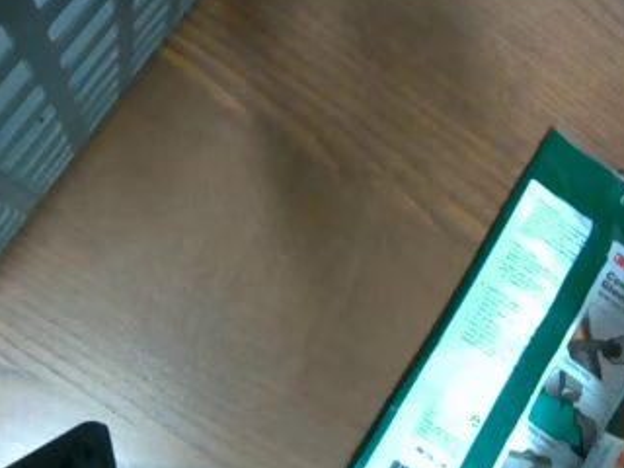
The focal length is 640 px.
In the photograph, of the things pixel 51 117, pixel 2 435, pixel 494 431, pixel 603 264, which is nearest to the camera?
pixel 51 117

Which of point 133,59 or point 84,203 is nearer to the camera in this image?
point 133,59

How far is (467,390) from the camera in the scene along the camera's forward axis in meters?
0.369

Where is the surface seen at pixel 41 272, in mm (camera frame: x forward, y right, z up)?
(350, -142, -20)

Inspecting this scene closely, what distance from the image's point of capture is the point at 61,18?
0.178m

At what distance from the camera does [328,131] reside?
1.271 feet

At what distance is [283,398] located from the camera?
0.365 metres

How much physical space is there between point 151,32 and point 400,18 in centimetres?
17.9

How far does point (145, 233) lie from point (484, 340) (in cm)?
20.7

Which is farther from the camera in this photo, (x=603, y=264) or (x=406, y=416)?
(x=603, y=264)

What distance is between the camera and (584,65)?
42.7 cm

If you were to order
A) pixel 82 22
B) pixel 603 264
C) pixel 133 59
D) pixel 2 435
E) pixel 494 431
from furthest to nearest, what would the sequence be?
pixel 603 264 → pixel 494 431 → pixel 2 435 → pixel 133 59 → pixel 82 22

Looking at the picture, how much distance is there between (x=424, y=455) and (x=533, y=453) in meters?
0.073

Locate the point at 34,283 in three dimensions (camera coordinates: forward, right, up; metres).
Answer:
(0.349, -0.145, -0.026)

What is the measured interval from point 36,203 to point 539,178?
0.295 meters

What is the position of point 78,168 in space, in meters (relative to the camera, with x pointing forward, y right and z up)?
(0.359, -0.126, 0.036)

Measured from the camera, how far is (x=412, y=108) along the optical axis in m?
0.399

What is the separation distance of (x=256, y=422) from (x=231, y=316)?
0.200 feet

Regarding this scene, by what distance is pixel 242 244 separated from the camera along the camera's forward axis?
37.1 centimetres

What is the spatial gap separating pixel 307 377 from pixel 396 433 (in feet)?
0.200

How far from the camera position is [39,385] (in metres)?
0.344

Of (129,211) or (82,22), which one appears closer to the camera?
(82,22)

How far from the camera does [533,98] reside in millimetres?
416
